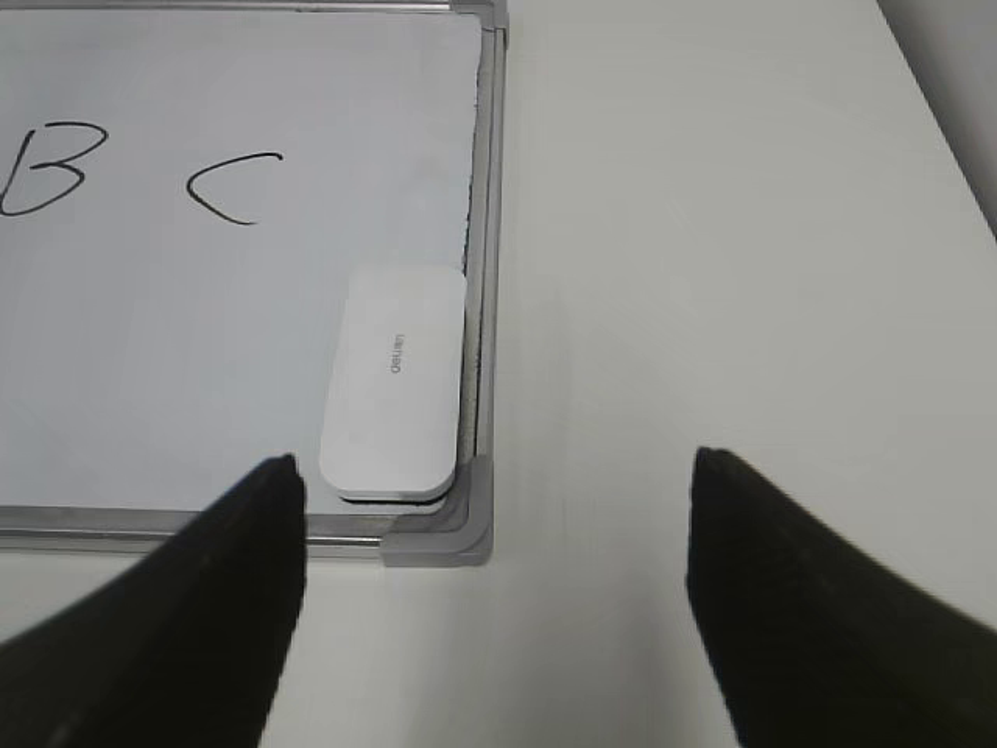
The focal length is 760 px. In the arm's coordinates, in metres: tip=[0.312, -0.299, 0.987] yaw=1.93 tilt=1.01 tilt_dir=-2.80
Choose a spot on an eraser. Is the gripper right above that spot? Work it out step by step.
Eraser: pixel (398, 382)
Where the gripper would land: (475, 711)
Offset right in the picture: about -0.036 m
Offset up in the picture: about 0.137 m
Picture right, in the arm's axes = (cos(yaw), sin(yaw)) = (cos(1.93), sin(1.93)) = (-0.352, 0.936)
Picture up, in the arm's axes = (-sin(yaw), cos(yaw)) = (-0.936, -0.352)
Move = offset right * picture right + offset up * picture up = -0.036 * (-0.352, 0.936) + 0.137 * (-0.936, -0.352) = (-0.116, -0.082) m
Target = tip + move = (0.312, -0.299) + (-0.116, -0.082) = (0.196, -0.381) m
Length of the move = sqrt((-0.116)^2 + (-0.082)^2) = 0.142 m
Lined up (within 0.02 m)? 0.142 >= 0.02, so no
